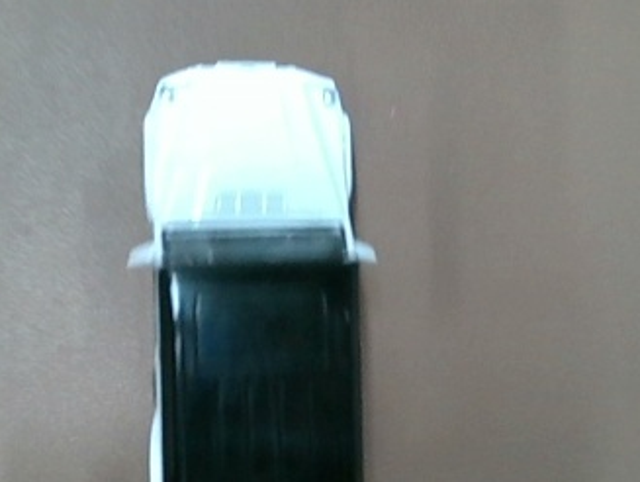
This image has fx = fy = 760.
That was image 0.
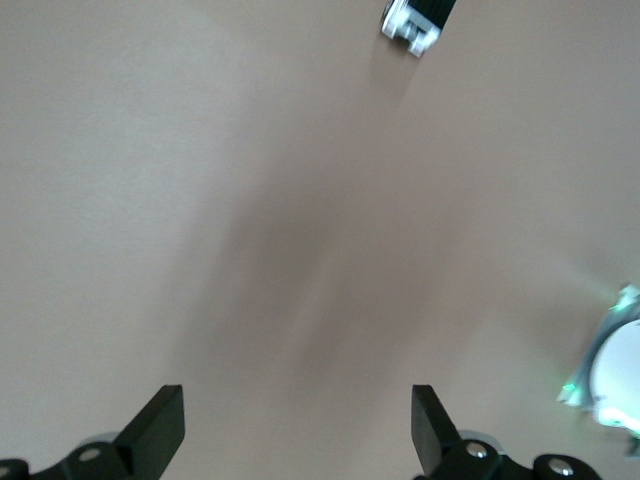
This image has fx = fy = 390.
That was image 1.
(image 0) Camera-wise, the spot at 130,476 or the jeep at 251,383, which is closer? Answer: The jeep at 251,383.
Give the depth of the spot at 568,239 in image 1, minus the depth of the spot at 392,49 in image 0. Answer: 29.7 cm.
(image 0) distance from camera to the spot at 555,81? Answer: About 22.0 cm.
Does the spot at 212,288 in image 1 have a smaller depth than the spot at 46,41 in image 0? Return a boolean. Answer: False
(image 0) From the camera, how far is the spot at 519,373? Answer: About 21.3 cm.
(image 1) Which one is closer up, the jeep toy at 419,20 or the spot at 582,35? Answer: The jeep toy at 419,20.
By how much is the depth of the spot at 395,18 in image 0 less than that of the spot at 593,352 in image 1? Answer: 34.6 cm.
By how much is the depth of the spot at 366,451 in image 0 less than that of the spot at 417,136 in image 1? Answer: 22.0 cm.
